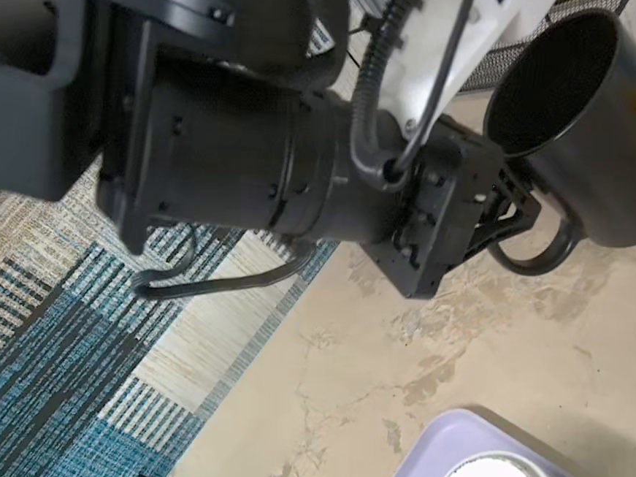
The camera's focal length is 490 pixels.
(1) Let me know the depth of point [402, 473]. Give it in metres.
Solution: Point [402, 473] sits about 0.380 m away.
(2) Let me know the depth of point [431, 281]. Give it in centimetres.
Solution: Its depth is about 20.2 cm.
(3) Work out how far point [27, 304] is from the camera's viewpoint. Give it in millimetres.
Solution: Point [27, 304] sits about 659 mm away.
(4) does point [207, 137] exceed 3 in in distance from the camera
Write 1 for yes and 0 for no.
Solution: 1
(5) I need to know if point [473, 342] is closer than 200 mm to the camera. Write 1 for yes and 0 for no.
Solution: 0
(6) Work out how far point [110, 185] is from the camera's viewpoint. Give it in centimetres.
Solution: Depth: 18.6 cm.
